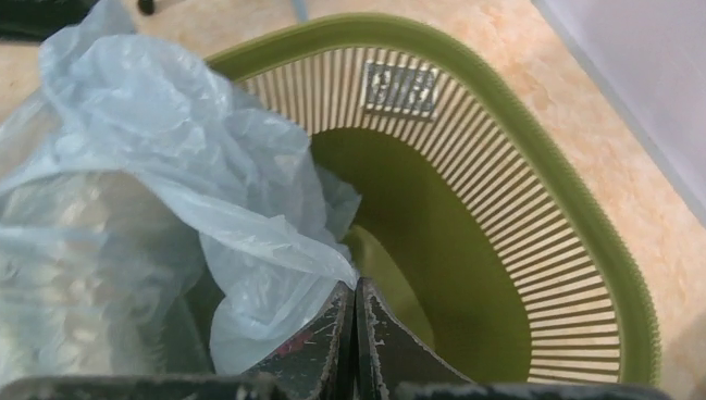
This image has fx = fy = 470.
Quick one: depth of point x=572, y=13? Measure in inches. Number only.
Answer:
24.9
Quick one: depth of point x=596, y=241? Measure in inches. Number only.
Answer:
8.7
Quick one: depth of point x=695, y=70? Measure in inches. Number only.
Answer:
20.5
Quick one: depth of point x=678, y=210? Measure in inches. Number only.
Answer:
21.9
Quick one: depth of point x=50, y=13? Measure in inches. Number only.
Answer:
9.5
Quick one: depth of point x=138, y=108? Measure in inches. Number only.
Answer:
7.3
